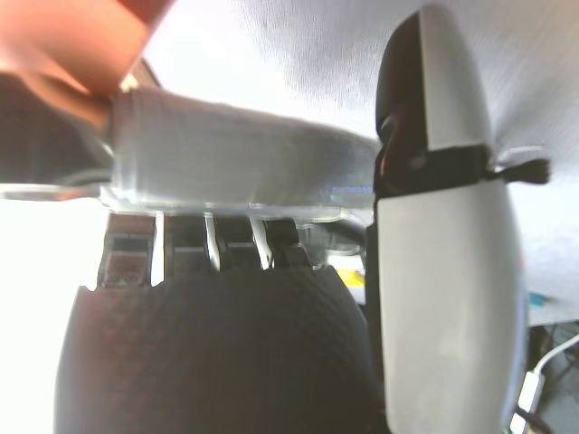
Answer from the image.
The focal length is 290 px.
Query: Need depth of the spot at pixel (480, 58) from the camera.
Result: 4.7 in
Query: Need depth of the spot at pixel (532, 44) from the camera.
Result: 4.2 in
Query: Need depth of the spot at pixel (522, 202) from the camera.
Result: 7.8 in
